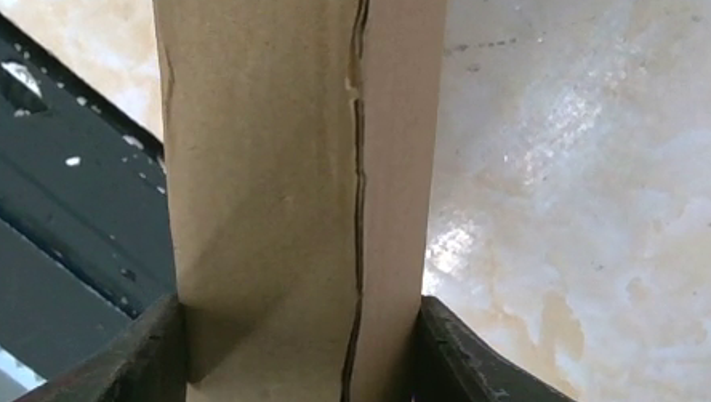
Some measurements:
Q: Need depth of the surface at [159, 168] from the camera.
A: 25.8 cm
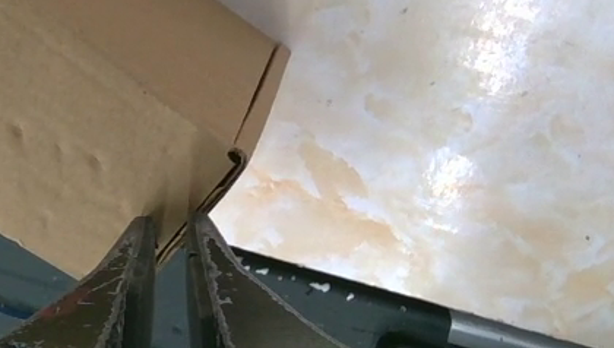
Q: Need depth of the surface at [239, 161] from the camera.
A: 14.3 cm
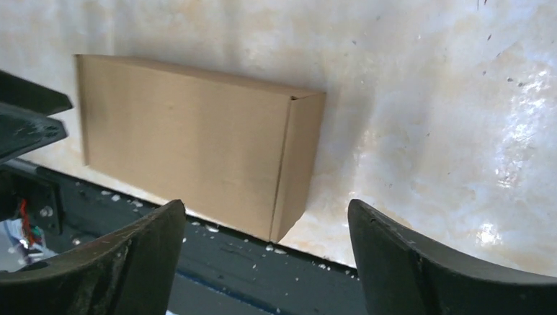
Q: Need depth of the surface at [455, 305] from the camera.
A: 6.4 cm
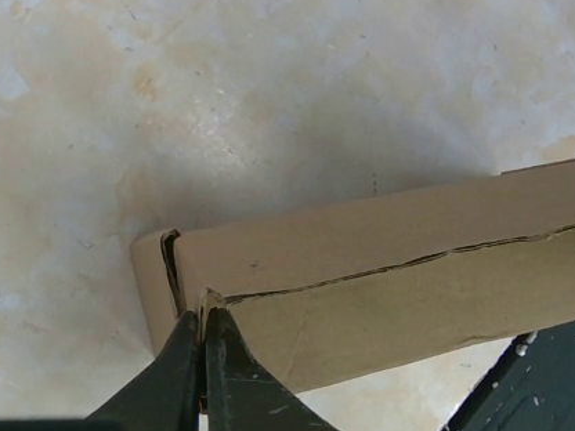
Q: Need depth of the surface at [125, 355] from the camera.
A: 23.7 cm
